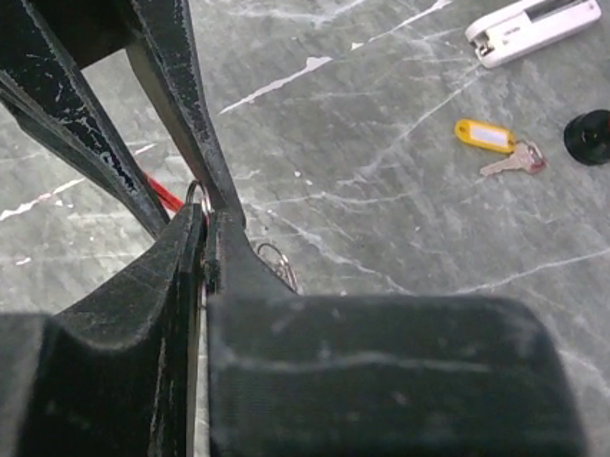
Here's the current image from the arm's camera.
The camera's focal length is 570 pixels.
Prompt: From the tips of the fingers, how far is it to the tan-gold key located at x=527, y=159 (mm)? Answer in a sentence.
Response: The separation between the fingertips and the tan-gold key located at x=527, y=159 measures 367 mm.

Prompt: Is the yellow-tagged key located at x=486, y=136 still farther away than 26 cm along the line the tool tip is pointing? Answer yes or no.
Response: No

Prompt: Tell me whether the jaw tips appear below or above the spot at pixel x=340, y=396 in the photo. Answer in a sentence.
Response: The jaw tips appear above the spot at pixel x=340, y=396 in the photo.

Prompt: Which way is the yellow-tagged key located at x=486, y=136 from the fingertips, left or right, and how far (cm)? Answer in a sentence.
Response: For the fingers to line up with the yellow-tagged key located at x=486, y=136, the hand should shift 19.9 cm right.

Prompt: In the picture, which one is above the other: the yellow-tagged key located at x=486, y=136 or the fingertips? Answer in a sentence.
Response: The yellow-tagged key located at x=486, y=136 appears above the fingertips in the picture.

